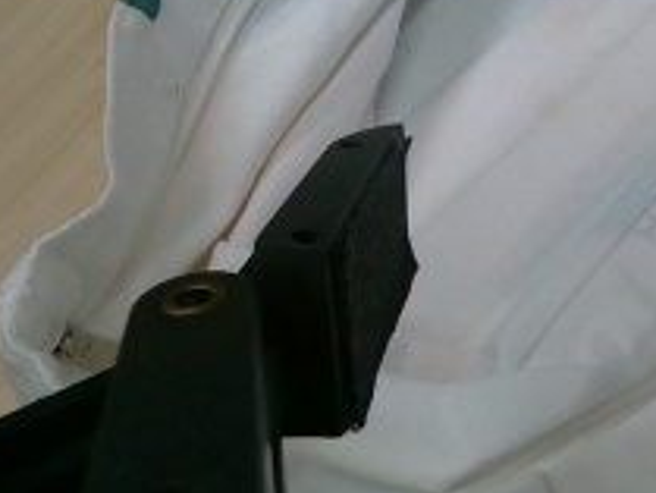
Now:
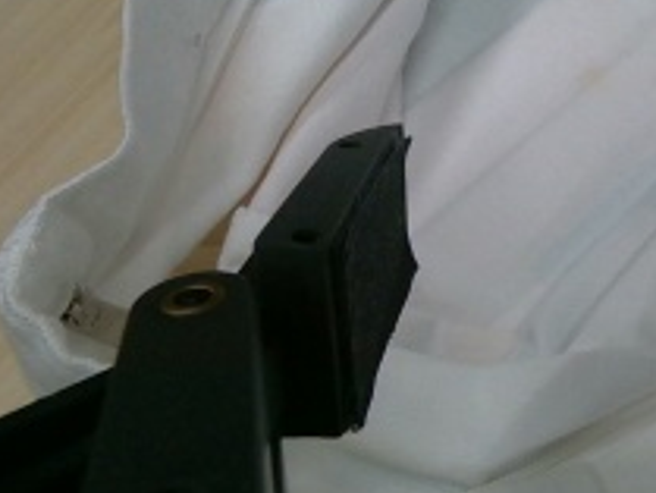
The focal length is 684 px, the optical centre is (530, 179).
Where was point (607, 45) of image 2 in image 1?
[565, 76]
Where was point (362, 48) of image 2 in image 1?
[333, 88]
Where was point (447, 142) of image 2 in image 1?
[417, 172]
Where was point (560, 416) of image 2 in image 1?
[516, 428]
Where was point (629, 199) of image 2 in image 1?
[586, 222]
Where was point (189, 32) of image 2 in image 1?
[169, 82]
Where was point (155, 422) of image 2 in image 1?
on the gripper
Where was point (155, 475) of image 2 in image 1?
on the gripper
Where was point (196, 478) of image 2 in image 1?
on the gripper
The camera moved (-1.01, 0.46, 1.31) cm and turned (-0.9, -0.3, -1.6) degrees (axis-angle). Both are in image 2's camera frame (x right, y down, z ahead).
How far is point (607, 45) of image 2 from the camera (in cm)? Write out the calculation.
In image 1: (565, 76)
Lens distortion: small
Corrected for the turn = (565, 76) rotated by (0.9, 0.3, 1.6) degrees = (572, 66)
Disparity in x = 572 − 607 = -35 px
Pixels from centre = 572 − 530 = 42 px
Depth = (focal length × move right − pixels from centre × move ahead) ÷ disparity = (684 × (-1.01) − 42 × 1.31) ÷ (-35) = (-690.84 − 55.02) ÷ (-35) = -745.86 ÷ (-35) = 21.3 cm
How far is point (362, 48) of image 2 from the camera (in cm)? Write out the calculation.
In image 1: (333, 88)
Lens distortion: small
Corrected for the turn = (333, 88) rotated by (0.9, 0.3, 1.6) degrees = (339, 72)
Disparity in y = 72 − 48 = 24 px
Pixels from centre = 72 − 179 = -107 px
Depth = (focal length × move down − pixels from centre × move ahead) ÷ disparity = (684 × 0.46 − (-107) × 1.31) ÷ 24 = (314.64 − (-140.17)) ÷ 24 = 454.81 ÷ 24 = 19.0 cm
